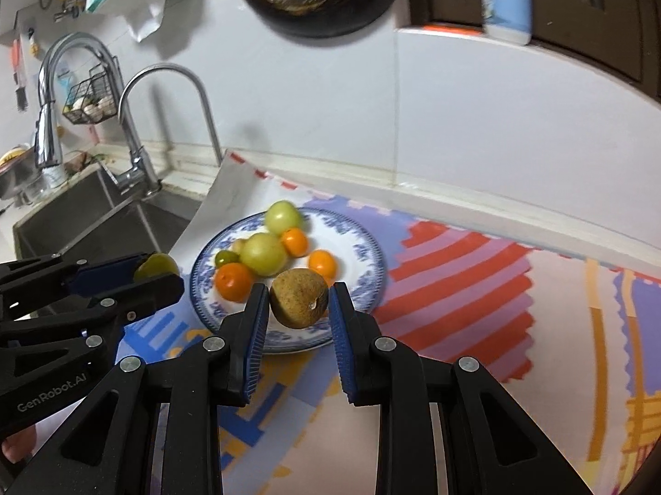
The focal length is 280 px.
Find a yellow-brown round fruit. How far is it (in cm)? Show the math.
Position in the image: (298, 295)
Opposite edges: (298, 268), (298, 329)
Size in the image = 329 - 268 = 61 px
Actual size ≈ 2.8 cm
Depth = focal length × actual size / size in the image = 280 × 2.8 / 61 = 12.9 cm
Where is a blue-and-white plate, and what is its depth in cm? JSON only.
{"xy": [331, 231], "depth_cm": 35.7}
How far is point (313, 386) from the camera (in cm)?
20.7
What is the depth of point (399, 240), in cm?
33.9
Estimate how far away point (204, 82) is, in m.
0.439
